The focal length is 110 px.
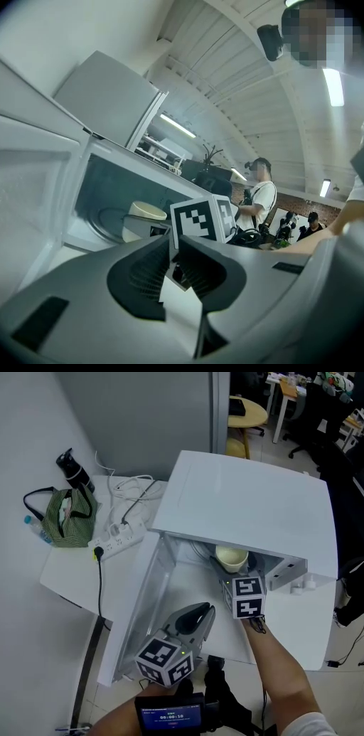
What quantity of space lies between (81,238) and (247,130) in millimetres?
3280

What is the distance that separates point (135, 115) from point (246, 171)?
455.3 cm

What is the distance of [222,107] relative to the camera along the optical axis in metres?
2.086

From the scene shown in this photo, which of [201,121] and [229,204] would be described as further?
[201,121]

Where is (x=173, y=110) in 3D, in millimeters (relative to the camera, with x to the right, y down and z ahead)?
(-224, -2171, 2882)

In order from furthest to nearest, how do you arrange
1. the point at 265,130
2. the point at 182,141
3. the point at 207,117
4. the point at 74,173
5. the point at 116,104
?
the point at 182,141 > the point at 207,117 > the point at 265,130 > the point at 116,104 > the point at 74,173

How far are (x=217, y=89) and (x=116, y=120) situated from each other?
7.091 ft

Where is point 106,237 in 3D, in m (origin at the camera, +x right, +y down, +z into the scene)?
(-0.185, 0.138, 0.212)

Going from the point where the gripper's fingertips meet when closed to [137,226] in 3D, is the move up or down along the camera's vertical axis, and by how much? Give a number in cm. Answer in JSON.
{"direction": "down", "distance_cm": 2.7}

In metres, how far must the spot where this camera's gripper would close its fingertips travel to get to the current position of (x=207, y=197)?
0.048

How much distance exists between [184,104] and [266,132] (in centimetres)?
218.2

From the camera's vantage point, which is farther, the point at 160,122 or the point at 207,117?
the point at 160,122

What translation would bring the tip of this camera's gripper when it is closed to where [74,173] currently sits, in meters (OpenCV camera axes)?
(-0.179, -0.066, 0.021)

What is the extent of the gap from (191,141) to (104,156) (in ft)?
13.996

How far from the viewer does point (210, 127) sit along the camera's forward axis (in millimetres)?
2993

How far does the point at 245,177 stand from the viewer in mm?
4215

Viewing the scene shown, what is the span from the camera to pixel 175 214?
13.8 centimetres

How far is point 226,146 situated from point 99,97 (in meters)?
3.894

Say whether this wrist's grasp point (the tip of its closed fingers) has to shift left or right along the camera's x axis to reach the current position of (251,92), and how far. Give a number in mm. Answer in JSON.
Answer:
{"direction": "right", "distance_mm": 1238}

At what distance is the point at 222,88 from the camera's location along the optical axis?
1586 millimetres

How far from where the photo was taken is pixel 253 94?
4.598 feet

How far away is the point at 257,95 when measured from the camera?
4.511 feet

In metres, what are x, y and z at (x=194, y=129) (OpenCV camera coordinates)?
(0.451, -1.831, 3.529)

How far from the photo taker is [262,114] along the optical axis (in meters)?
1.700

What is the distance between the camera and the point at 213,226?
11.4cm

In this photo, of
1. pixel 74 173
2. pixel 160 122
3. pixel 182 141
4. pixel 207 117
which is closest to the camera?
pixel 74 173

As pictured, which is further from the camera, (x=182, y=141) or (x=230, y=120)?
(x=182, y=141)
